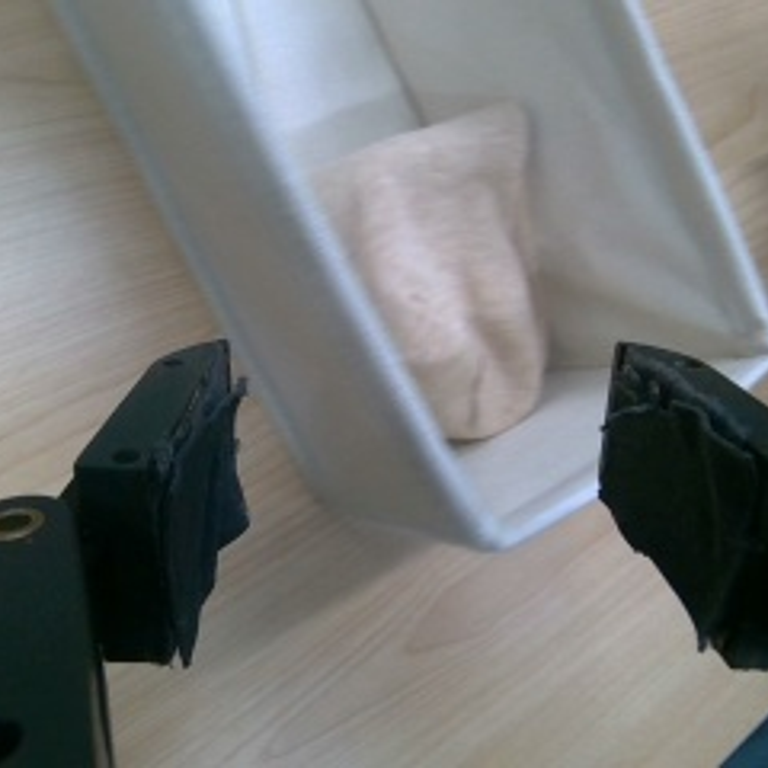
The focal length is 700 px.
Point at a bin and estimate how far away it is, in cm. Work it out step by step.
Position in the image: (315, 385)
Edge pixels: (219, 308), (669, 70)
Apparent span = √((669 − 219)² + (308 − 70)²) = 509 px
Real span ≈ 14.1 cm
Distance = focal length × real span ÷ apparent span = 700 × 14.1 ÷ 509 = 19.4 cm
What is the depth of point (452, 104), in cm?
23.1
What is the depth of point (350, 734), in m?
0.233
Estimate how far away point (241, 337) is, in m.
0.224
